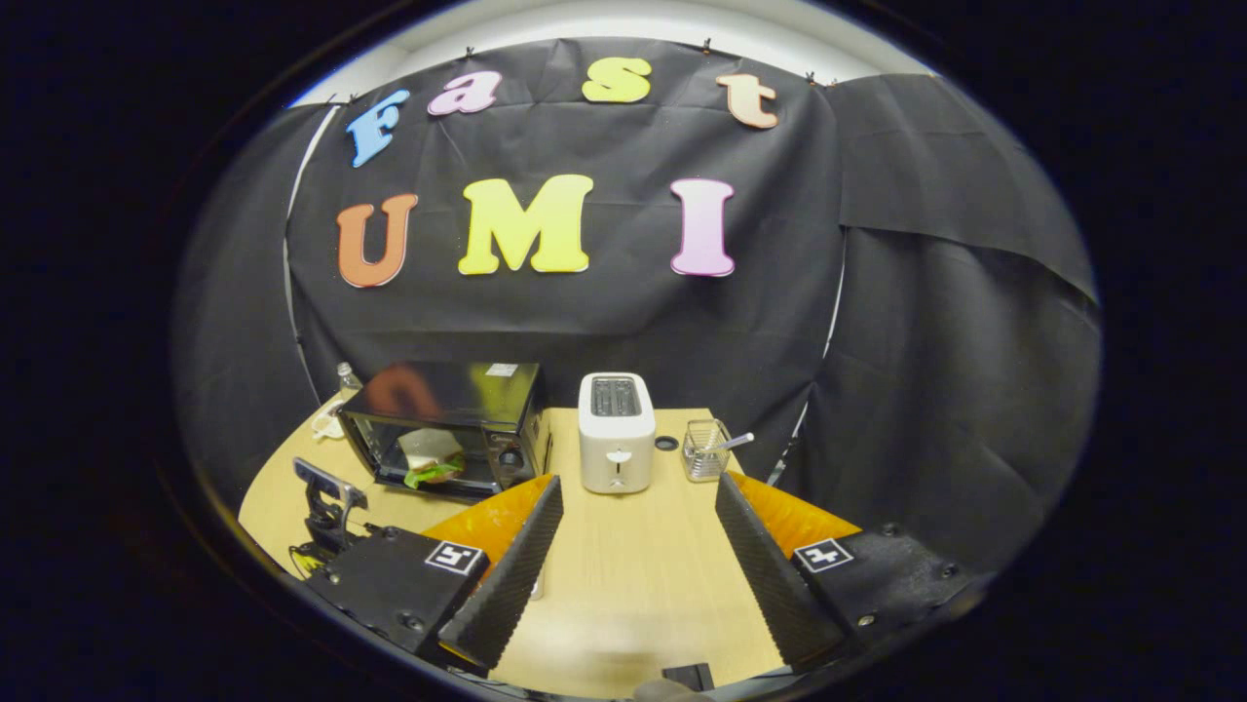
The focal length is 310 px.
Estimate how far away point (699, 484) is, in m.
0.515
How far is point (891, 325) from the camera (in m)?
0.550
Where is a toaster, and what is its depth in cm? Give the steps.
Pixel: (617, 410)
Opposite edges: (580, 432), (655, 432)
Size in pixels = 655 - 580 = 75 px
Physical size ≈ 11.1 cm
Distance = focal length * physical size / size in pixels = 310 * 11.1 / 75 = 45.9 cm
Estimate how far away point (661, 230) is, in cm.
69.9
